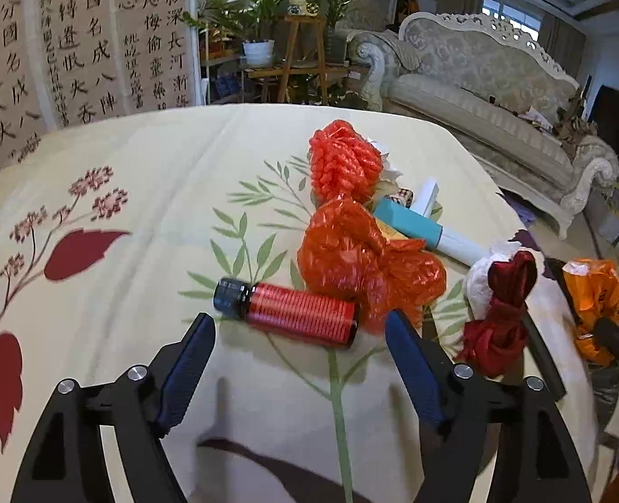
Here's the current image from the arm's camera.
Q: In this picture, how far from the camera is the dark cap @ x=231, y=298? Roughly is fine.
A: About 0.13 m
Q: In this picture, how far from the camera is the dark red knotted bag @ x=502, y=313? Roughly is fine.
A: About 0.12 m
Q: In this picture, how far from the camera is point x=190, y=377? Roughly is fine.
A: About 0.08 m
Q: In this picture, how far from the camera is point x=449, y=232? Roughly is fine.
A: About 0.18 m
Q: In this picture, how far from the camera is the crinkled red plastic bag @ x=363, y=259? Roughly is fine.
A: About 0.13 m
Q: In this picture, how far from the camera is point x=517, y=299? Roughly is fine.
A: About 0.11 m
